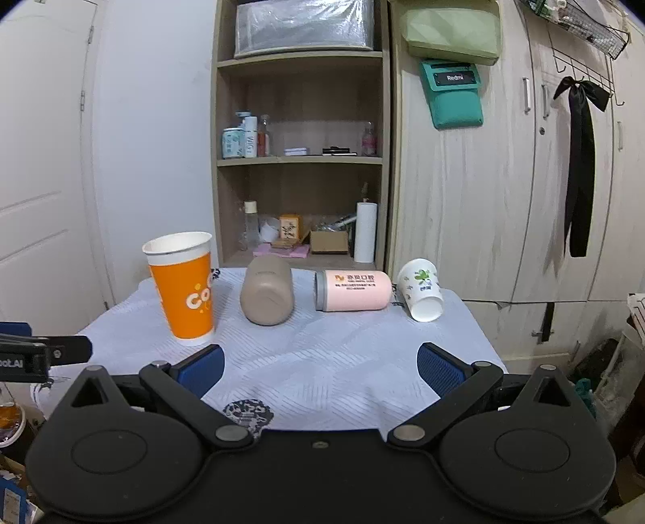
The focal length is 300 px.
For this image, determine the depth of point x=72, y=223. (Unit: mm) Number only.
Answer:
1047
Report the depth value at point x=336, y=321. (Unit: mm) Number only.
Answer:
431
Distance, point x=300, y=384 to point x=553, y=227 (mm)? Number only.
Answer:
831
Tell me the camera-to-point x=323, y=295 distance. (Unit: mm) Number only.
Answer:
435
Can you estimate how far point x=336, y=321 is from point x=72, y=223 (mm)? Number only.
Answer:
1384
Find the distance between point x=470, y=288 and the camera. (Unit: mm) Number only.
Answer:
775
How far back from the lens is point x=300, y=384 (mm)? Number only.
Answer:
307
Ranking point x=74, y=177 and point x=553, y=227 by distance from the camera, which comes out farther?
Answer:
point x=74, y=177
